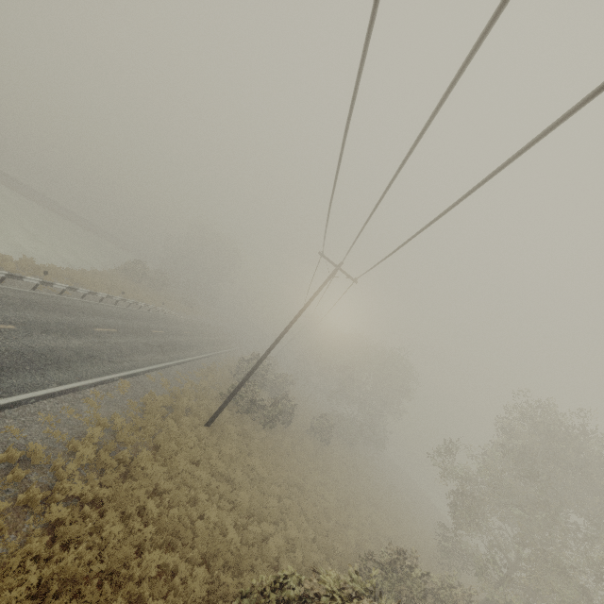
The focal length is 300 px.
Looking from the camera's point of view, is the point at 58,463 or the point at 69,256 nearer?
the point at 58,463

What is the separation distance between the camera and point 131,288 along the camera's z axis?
34.2 meters

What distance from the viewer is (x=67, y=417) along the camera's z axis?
10469 mm

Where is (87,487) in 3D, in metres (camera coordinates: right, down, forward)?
(-5.85, 5.05, 8.23)

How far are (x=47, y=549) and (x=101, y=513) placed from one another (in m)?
1.67

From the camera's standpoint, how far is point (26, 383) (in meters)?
10.3

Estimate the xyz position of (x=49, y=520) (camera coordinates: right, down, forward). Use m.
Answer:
(-5.88, 5.09, 7.04)

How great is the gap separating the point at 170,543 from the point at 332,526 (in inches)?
422

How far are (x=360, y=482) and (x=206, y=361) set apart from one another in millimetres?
18183

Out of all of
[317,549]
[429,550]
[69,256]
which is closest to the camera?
[317,549]

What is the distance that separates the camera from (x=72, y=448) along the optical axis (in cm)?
938

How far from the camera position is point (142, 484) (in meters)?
9.81

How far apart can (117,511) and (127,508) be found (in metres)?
0.84

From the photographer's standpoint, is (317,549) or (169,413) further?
(169,413)

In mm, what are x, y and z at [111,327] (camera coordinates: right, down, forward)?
(-12456, 1638, 19781)

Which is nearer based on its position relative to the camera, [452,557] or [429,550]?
[452,557]

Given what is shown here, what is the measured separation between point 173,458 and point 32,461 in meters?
5.25

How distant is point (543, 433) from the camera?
60.0 feet

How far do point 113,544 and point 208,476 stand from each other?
4831 mm

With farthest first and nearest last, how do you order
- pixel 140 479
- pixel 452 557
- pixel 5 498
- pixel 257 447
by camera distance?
pixel 452 557 → pixel 257 447 → pixel 140 479 → pixel 5 498
